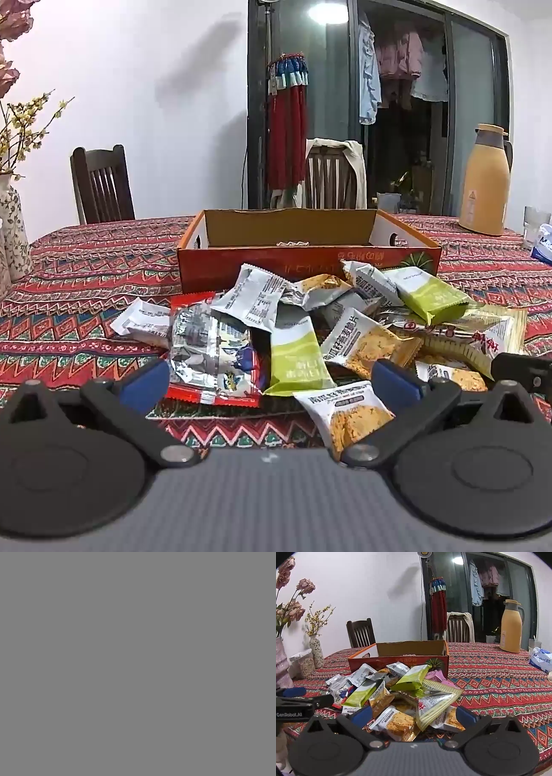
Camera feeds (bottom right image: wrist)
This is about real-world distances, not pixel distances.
distance from point <350, 646> to point <322, 679> is roughly 695 millimetres
The distance of point <418, 657> from point <373, 590> is about 1527 millimetres.
The 3D distance between point <390, 578> and point <331, 621> comes to 1501 millimetres.
The distance from the camera to point <418, 657> comes out to 344 millimetres.
The range from the camera to point <322, 679> is 430 millimetres.
Relative to the camera, point <373, 590> is deeper than point <331, 621> by 558 millimetres.
